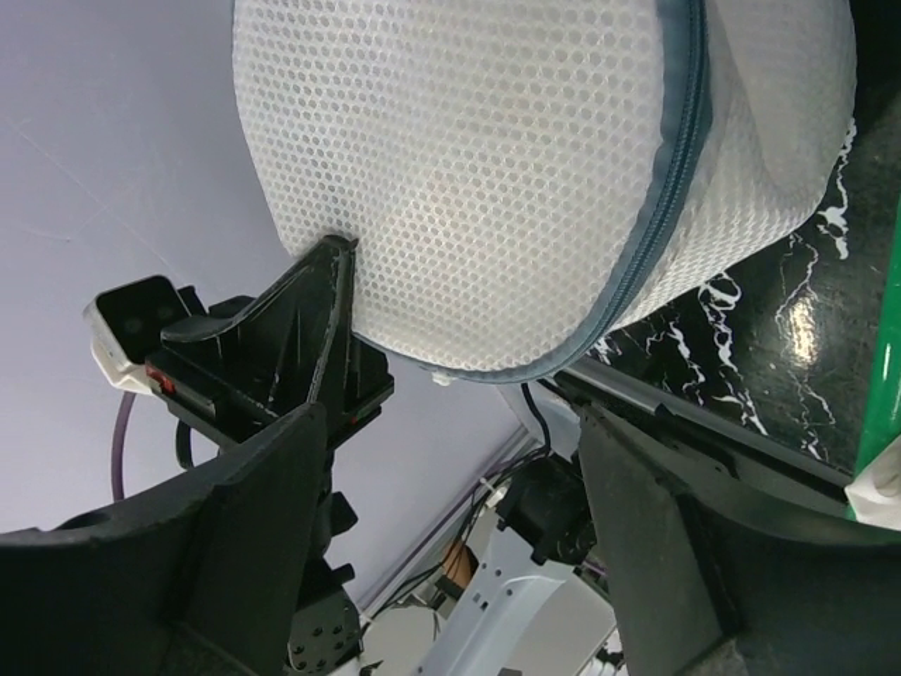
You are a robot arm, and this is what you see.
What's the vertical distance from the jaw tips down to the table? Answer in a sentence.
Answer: The tips are 0.169 meters up.
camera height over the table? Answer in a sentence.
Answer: The camera is at 0.189 meters.
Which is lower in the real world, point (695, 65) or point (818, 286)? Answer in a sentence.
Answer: Point (818, 286) is lower.
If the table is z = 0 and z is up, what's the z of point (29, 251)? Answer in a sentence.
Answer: It's 0.279 meters up.
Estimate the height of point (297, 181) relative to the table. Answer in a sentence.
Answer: It's 0.142 meters up.
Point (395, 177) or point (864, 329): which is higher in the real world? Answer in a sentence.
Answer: It's point (395, 177).
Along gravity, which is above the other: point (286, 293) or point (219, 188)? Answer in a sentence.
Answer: It's point (286, 293).
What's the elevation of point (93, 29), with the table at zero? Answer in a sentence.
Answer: Its height is 0.115 meters.
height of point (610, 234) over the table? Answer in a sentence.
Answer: Its height is 0.103 meters.
